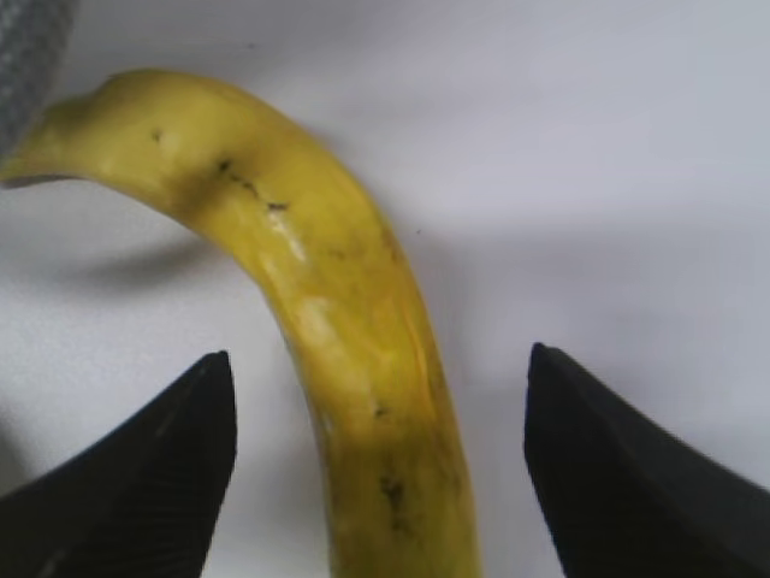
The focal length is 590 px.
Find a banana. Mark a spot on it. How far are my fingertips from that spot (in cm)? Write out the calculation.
Where the fingertips would meet: at (382, 390), depth ~ 12.1 cm
Banana: at (362, 363), depth ~ 12.8 cm
Forward = object depth - fingertip depth = 12.8 - 12.1 = 0.7 cm
Right of the fingertips ~ -0.4 cm
Down from the fingertips ~ -0.5 cm
Distance = sqrt(forward**2 + right**2 + down**2) = sqrt(0.7**2 + (-0.4)**2 + (-0.5)**2) = 0.9 cm
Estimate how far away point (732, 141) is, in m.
0.205
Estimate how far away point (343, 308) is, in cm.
12.9
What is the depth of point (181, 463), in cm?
8.9
